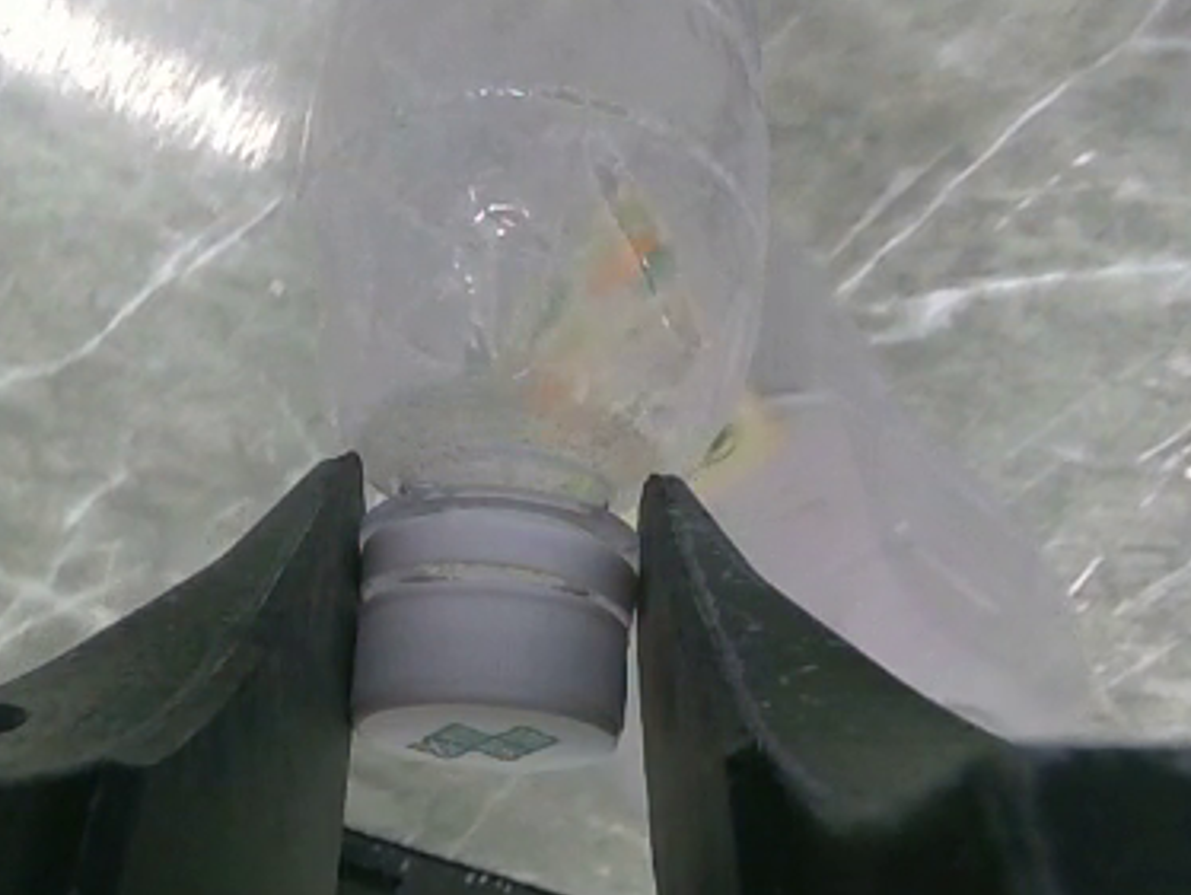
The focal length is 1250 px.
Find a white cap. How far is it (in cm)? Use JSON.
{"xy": [498, 597], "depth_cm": 12.5}
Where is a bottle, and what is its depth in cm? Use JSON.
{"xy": [536, 151], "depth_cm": 15.1}
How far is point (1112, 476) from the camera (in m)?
0.420
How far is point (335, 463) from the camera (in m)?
0.138
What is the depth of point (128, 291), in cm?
35.0
